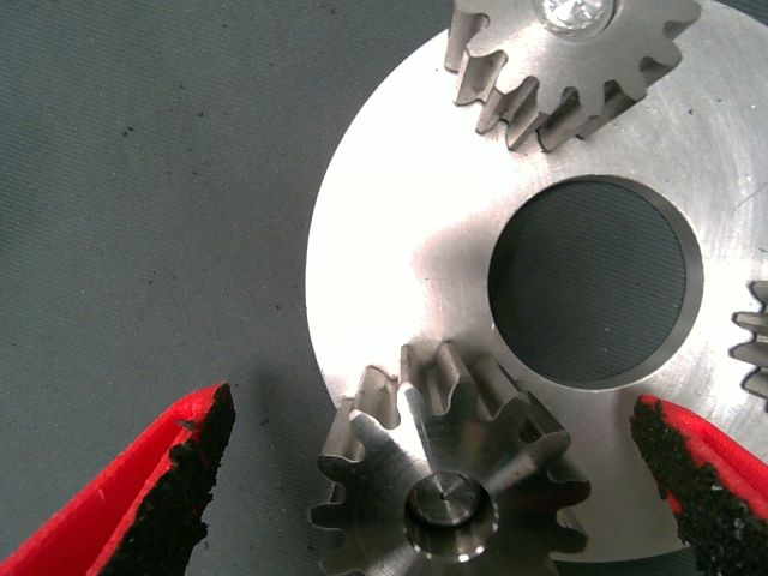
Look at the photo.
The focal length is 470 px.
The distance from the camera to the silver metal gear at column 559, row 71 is eighty-three millimetres.
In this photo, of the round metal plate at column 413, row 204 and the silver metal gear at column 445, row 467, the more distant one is the round metal plate.
